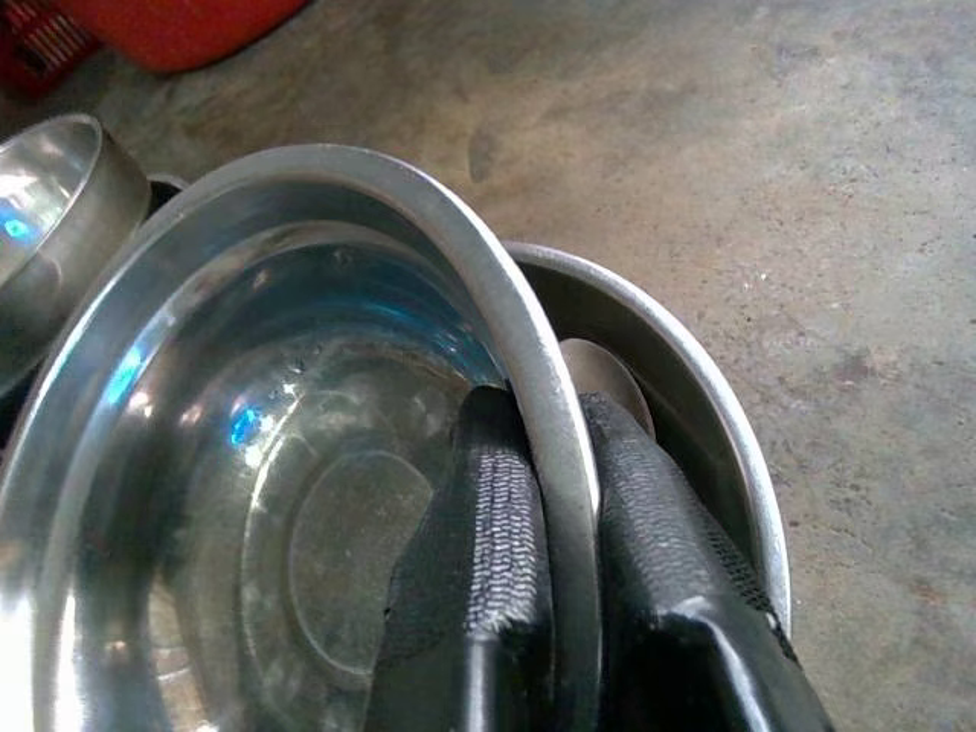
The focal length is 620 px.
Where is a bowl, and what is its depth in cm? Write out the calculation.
Position in the image: (590, 304)
Edge pixels: (656, 431), (725, 378)
Span in pixels = √((725 - 656)² + (431 - 378)²) = 87 px
True span ≈ 2.1 cm
Depth = focal length × true span / span in pixels = 620 × 2.1 / 87 = 15.0 cm
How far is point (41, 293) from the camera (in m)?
0.194
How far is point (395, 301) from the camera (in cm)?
13.5
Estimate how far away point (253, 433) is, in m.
0.162
